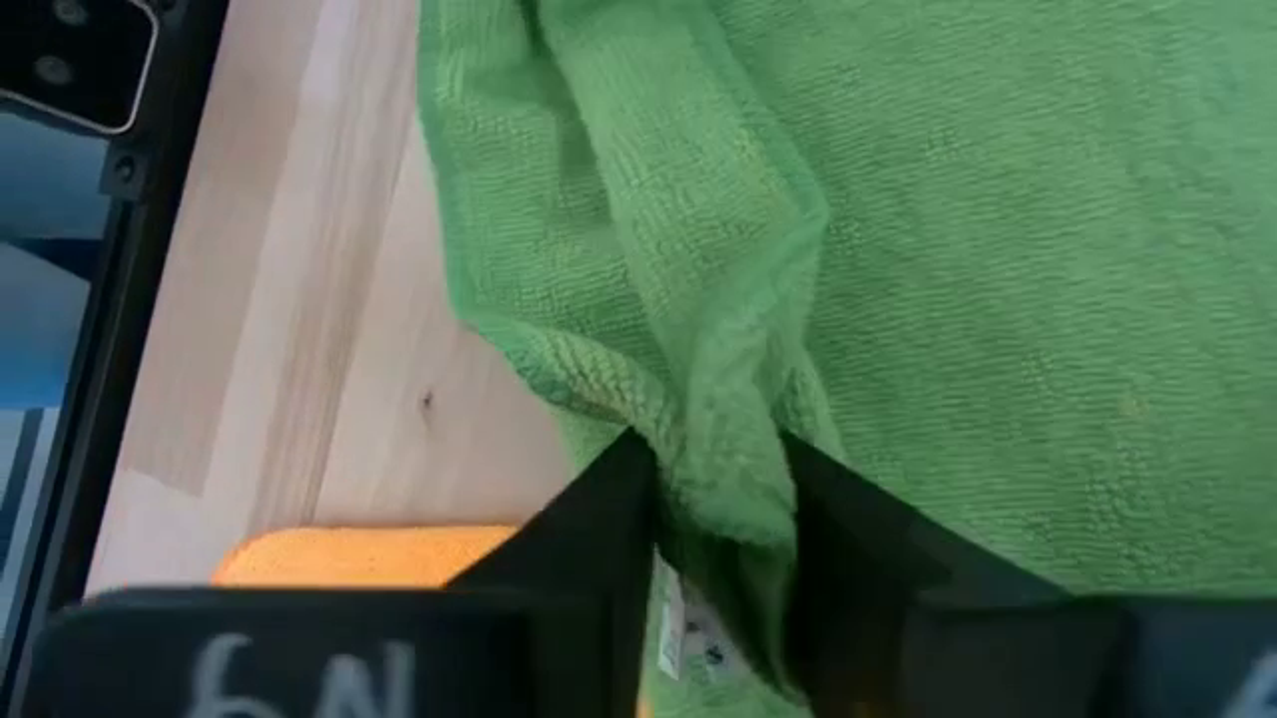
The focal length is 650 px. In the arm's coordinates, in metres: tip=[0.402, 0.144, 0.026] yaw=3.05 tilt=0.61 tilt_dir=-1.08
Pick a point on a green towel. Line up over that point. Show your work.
Green towel: pixel (874, 226)
Going straight down, the gripper lands at: (700, 471)
Error right in the image ≈ 0.030 m
Error up in the image ≈ 0.047 m
Image right, in the arm's axes = (cos(yaw), sin(yaw)) = (cos(3.05), sin(3.05)) = (-0.996, 0.091)
Image up, in the arm's axes = (-sin(yaw), cos(yaw)) = (-0.091, -0.996)
Move = error right · image right + error up · image up = 0.030 · (-0.996, 0.091) + 0.047 · (-0.091, -0.996) = (-0.034, -0.044) m
Target = tip + move = (0.402, 0.144) + (-0.034, -0.044) = (0.368, 0.100) m
Distance to move = √((-0.034)² + (-0.044)²) = 0.056 m
Lined up before moving (within 0.02 m)? 0.056 ≥ 0.02, so no
